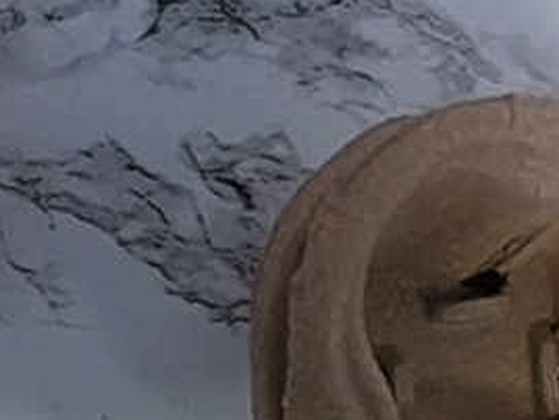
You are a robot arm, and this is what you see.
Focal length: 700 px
How far is the spot at pixel (142, 348) away from the spot at pixel (435, 119), in centimetres? Roughly 7.7 cm.
Taking the spot at pixel (435, 119) as the closer one, how much farther is the spot at pixel (142, 348), in centimetres? The spot at pixel (142, 348) is farther by 3.8 cm.
distance from camera to the spot at pixel (275, 98), in centimetres? Looks like 15.5 cm.
What's the depth of the spot at pixel (17, 271) in this frame, in centimetres? 13.8 cm or so.
How far into the scene is the spot at pixel (296, 134), counting from the camera, in centimetres? The spot at pixel (296, 134) sits about 15.6 cm away.
